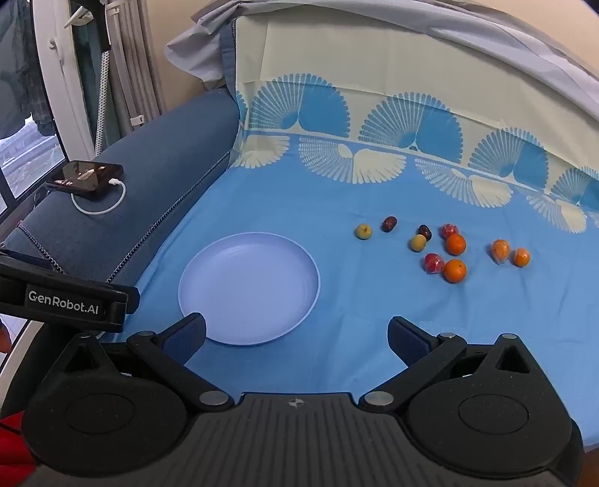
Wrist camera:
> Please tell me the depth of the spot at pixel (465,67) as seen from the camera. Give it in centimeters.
I'd say 48.7 cm.
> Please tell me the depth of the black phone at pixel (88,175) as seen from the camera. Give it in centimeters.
I'd say 34.6 cm.
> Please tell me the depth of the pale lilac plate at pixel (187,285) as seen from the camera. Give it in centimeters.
I'd say 38.7 cm.
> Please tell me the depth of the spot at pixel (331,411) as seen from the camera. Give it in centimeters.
I'd say 5.3 cm.
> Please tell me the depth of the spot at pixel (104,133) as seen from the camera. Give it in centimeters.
I'd say 67.4 cm.
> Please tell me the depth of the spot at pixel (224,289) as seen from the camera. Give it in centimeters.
I'd say 39.8 cm.
